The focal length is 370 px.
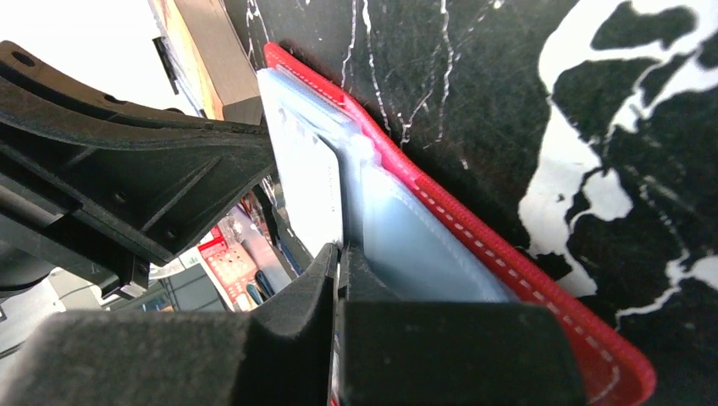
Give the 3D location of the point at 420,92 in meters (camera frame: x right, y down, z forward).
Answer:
(0.014, -0.027, 0.087)

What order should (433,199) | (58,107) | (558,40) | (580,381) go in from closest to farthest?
(580,381)
(558,40)
(433,199)
(58,107)

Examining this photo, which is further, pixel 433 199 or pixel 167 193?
pixel 167 193

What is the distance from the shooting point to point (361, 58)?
0.102 m

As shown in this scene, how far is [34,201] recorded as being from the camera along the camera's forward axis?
0.132 m

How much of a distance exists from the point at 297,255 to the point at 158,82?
46.6cm

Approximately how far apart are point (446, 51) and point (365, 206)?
5.5cm

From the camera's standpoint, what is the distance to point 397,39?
0.086 metres

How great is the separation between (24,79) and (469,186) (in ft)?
0.557

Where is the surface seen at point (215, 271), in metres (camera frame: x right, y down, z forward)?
(-0.299, 0.133, 0.759)

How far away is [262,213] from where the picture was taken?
1.195 ft

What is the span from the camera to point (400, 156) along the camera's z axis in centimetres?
9.8

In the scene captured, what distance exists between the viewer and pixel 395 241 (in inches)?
4.23

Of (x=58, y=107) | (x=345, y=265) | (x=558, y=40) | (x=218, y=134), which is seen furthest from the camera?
(x=218, y=134)

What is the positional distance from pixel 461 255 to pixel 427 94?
0.125 feet

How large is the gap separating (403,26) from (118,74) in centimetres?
64.1

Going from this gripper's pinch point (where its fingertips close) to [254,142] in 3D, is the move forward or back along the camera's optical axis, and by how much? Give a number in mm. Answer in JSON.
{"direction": "forward", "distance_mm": 28}

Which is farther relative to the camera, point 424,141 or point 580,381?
point 424,141

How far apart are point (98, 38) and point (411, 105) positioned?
61.9 cm

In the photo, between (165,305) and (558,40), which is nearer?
(558,40)

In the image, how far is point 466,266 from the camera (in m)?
0.083

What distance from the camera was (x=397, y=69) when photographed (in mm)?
90

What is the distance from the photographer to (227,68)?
189 millimetres

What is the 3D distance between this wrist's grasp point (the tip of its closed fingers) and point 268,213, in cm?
22.3

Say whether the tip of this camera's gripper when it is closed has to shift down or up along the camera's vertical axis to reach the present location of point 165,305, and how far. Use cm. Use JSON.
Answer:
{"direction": "down", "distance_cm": 65.3}

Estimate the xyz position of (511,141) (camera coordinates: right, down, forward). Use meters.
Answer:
(0.029, -0.012, 0.070)

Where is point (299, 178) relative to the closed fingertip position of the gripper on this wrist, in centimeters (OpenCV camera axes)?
(-1.7, -3.0, 0.3)
